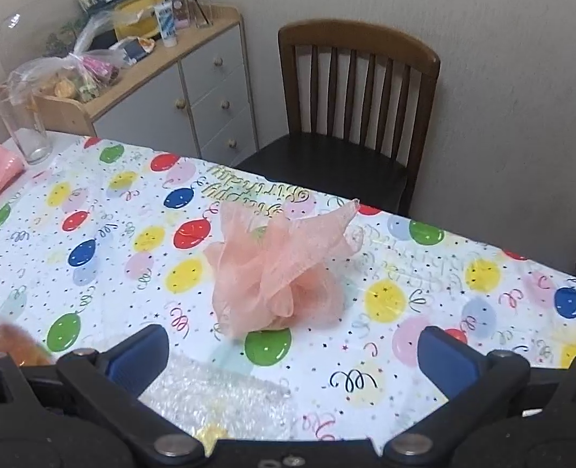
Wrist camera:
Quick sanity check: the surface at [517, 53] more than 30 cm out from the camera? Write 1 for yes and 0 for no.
1
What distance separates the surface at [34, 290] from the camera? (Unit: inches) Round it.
Roughly 17 in from the viewpoint.
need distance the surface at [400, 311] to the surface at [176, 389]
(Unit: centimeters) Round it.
Somewhere around 22 cm.
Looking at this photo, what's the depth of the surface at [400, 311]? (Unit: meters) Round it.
The surface at [400, 311] sits about 0.38 m away.
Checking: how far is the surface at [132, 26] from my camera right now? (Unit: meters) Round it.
Estimated at 0.82 m.
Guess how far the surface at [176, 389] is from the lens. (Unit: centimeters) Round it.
It's roughly 33 cm from the lens.
